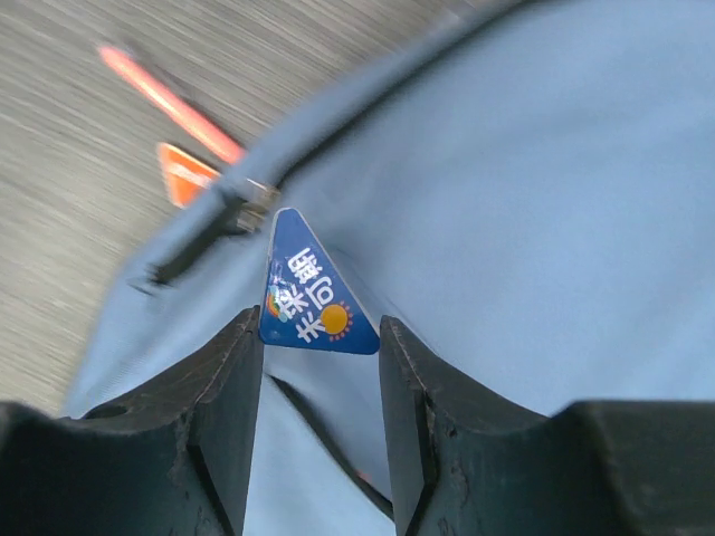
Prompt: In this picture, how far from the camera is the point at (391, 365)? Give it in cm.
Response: About 10.8 cm from the camera.

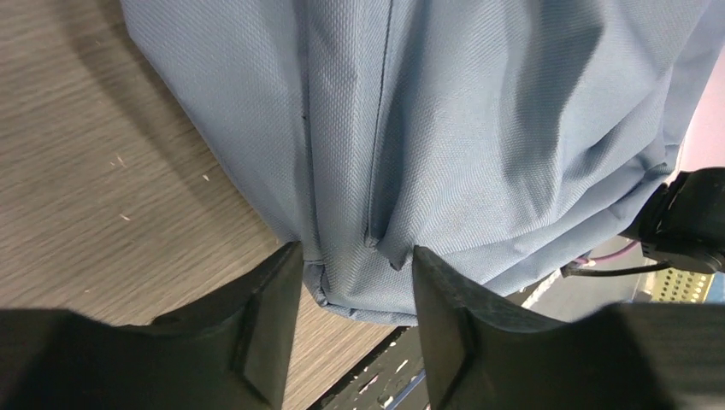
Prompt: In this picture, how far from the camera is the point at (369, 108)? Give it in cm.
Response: About 11.9 cm from the camera.

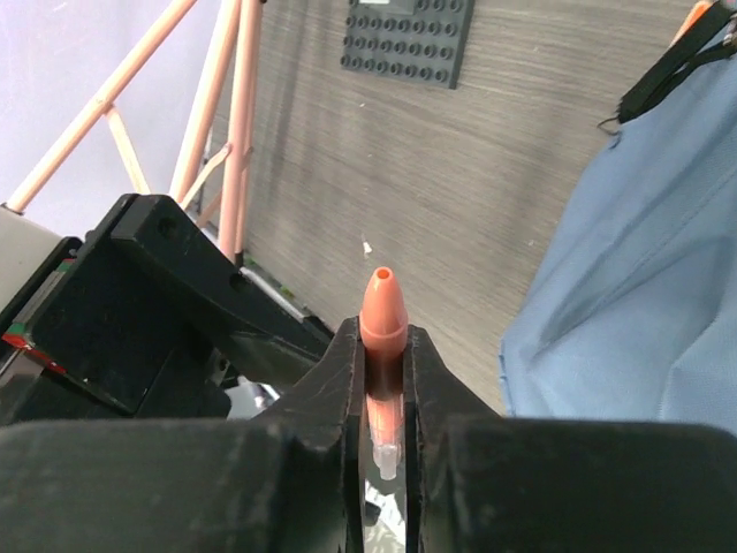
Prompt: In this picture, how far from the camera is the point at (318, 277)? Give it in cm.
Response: About 52.0 cm from the camera.

